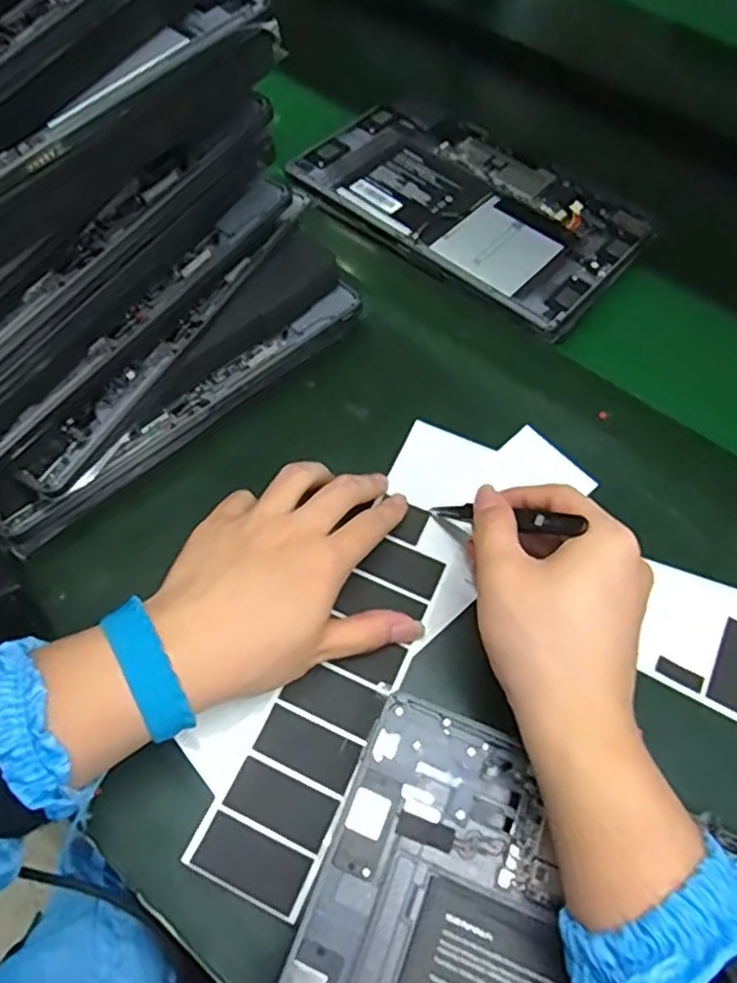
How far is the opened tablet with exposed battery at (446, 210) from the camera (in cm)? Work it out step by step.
Edges: (337, 131), (608, 286)
True size ≈ 24.6 cm
Apparent size = √((608 - 337)² + (286 - 131)²) = 312 px
Focal length ≈ 680 px
Distance from the camera = focal length · true size / apparent size = 680 · 24.6 / 312 = 53.6 cm
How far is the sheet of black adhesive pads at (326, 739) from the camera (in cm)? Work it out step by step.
Edges: (415, 509), (244, 900)
True size ≈ 21.8 cm
Apparent size = √((415 - 244)² + (900 - 509)²) = 427 px
Distance from the camera = focal length · true size / apparent size = 680 · 21.8 / 427 = 34.7 cm
